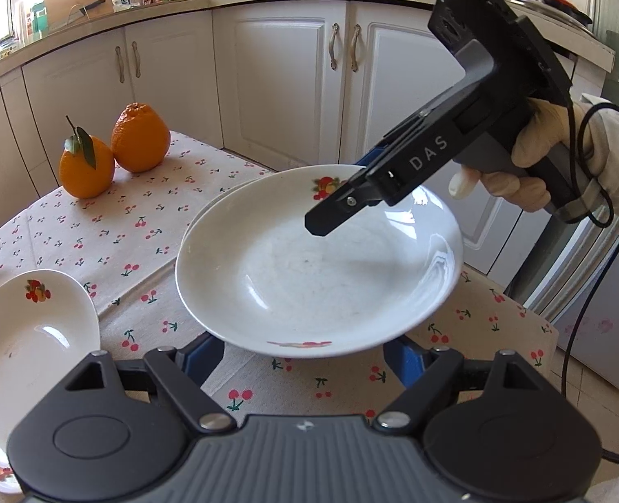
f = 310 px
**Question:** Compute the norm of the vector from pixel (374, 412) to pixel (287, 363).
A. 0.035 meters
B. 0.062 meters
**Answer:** B. 0.062 meters

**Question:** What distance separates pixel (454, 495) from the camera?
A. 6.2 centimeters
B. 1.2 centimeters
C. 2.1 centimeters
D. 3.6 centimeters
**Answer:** D. 3.6 centimeters

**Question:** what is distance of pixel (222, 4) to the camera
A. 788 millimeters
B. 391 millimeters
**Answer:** A. 788 millimeters

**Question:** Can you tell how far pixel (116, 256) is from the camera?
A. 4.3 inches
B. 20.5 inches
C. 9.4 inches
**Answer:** C. 9.4 inches

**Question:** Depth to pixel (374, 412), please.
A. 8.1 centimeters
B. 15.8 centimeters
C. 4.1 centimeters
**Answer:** B. 15.8 centimeters

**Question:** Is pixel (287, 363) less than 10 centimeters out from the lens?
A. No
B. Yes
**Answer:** A. No

